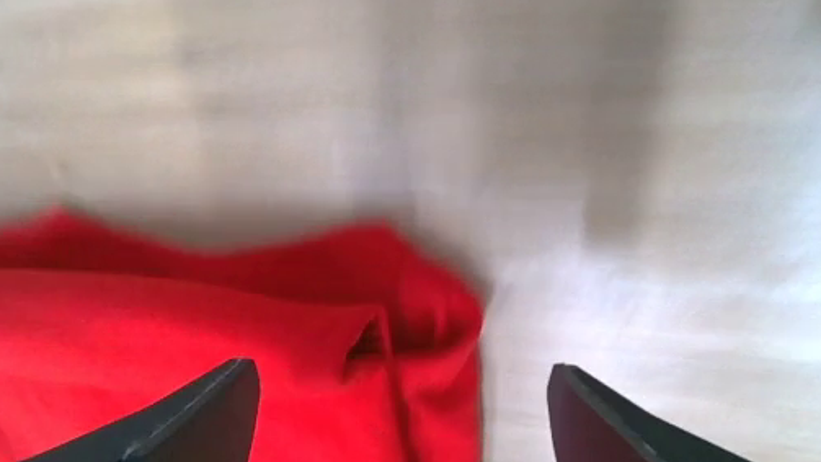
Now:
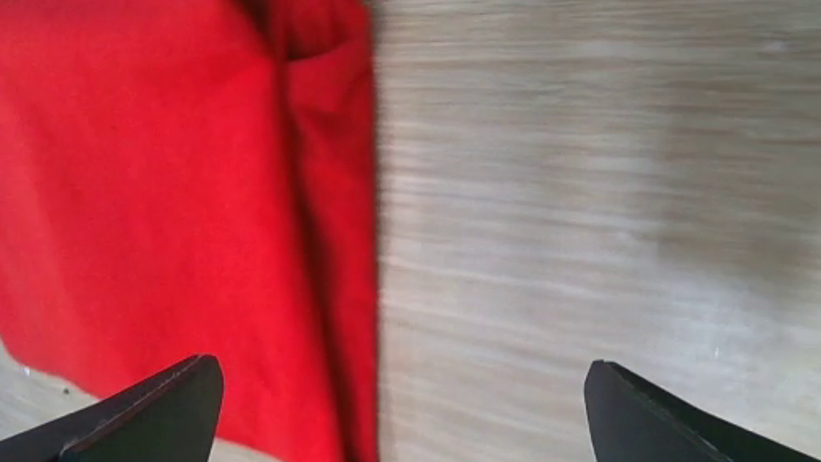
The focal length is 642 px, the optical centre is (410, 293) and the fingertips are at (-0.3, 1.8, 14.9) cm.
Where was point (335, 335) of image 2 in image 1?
out of view
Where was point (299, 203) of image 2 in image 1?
out of view
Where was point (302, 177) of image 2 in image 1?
[415, 447]
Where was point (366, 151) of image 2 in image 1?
[474, 411]
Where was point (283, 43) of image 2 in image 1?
[390, 338]
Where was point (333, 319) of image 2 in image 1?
out of view
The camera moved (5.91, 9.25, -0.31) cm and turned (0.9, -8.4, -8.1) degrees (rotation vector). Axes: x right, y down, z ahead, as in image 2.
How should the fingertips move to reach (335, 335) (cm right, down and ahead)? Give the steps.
Match in image 1: out of view, so can't triangulate
Depth: about 23.8 cm
Right of the camera = (x - centre x) * depth / focal length = (335 - 410) * 23.8 / 642 = -2.8 cm
Down from the camera = (y - centre y) * depth / focal length = (335 - 293) * 23.8 / 642 = 1.6 cm
Offset = (right, down, depth) - fingertips = (-2.8, 1.6, 23.8) - (-0.3, 1.8, 14.9) = (-2.5, -0.2, 8.9) cm
Between the fingers? no
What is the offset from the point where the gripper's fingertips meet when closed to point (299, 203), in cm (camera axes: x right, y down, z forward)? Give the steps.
Match in image 1: out of view, so can't triangulate
Depth: about 21.1 cm
Right of the camera = (x - centre x) * depth / focal length = (299 - 410) * 21.1 / 642 = -3.6 cm
Down from the camera = (y - centre y) * depth / focal length = (203 - 293) * 21.1 / 642 = -3.0 cm
Offset = (right, down, depth) - fingertips = (-3.6, -3.0, 21.1) - (-0.3, 1.8, 14.9) = (-3.3, -4.8, 6.2) cm
Between the fingers? no
